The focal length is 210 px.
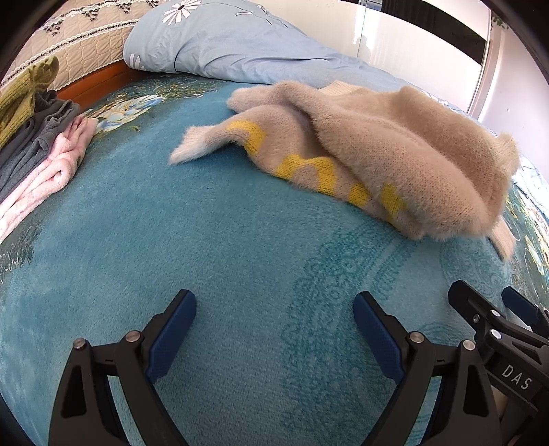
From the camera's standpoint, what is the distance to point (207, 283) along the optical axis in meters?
0.12

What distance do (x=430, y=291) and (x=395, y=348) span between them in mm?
84

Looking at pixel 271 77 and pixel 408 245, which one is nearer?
pixel 408 245

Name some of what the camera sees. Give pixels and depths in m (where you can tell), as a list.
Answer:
- teal blanket (206,240): 0.133 m
- blue pillow (213,45)
- sweater (395,154): 0.116 m

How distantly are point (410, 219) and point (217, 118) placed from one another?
0.27 meters

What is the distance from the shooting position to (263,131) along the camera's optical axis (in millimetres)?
164

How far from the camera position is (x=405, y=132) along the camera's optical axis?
0.12m

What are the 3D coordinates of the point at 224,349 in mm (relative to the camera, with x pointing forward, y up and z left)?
(94, -58, 25)

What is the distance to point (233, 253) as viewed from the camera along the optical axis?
0.13m

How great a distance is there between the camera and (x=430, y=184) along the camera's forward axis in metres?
0.10

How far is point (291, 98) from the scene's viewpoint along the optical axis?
0.534 ft

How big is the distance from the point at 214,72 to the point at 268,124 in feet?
1.46

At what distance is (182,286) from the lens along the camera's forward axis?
112 mm

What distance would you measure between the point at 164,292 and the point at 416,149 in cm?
18.4

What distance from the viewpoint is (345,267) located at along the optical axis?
0.420 ft

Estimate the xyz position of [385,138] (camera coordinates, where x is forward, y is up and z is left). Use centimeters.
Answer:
(12.1, 6.7, -7.8)

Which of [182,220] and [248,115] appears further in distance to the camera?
[248,115]

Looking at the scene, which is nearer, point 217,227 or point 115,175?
point 217,227
